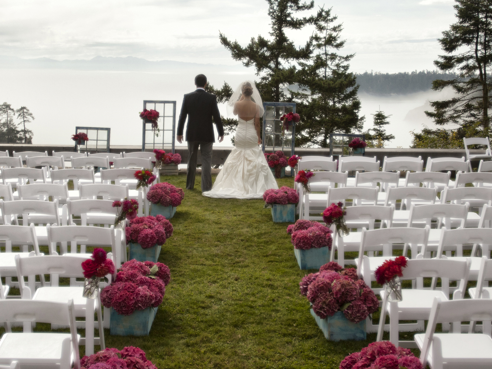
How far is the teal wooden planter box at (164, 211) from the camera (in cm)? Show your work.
Endpoints: (149, 209), (175, 212)
Real size ≈ 35.3 cm
Apparent size = √((175 - 149)² + (212 - 209)²) = 26 px
Focal length ≈ 550 px
Depth = focal length · real size / apparent size = 550 · 35.3 / 26 = 746.7 cm
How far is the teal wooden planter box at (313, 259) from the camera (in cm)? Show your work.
Endpoints: (296, 259), (329, 257)
Real size ≈ 32.8 cm
Apparent size = √((329 - 296)² + (259 - 257)²) = 33 px
Depth = focal length · real size / apparent size = 550 · 32.8 / 33 = 546.7 cm
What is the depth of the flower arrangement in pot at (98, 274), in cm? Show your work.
Endpoints: (112, 260), (83, 295)
Real size ≈ 25.6 cm
Apparent size = √((112 - 83)² + (295 - 260)²) = 45 px
Depth = focal length · real size / apparent size = 550 · 25.6 / 45 = 312.9 cm
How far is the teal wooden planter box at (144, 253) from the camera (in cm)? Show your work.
Endpoints: (127, 247), (160, 250)
Real size ≈ 33.6 cm
Apparent size = √((160 - 127)² + (250 - 247)²) = 33 px
Depth = focal length · real size / apparent size = 550 · 33.6 / 33 = 560.0 cm
